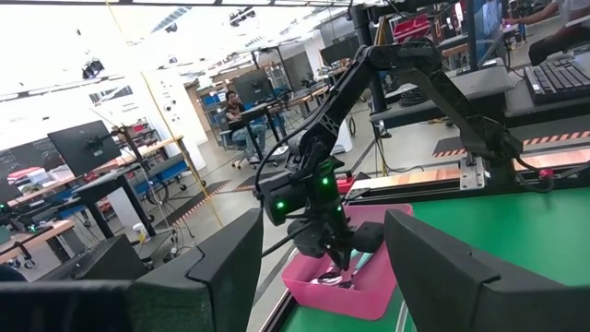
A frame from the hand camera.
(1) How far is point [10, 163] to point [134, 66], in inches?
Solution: 87.5 in.
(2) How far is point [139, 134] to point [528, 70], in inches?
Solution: 202.2 in.
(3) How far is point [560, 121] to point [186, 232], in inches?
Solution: 133.2 in.
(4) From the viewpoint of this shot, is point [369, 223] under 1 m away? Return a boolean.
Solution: True
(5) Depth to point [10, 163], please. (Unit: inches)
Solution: 148.9 in.
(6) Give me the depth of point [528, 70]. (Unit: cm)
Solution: 113.8 cm.
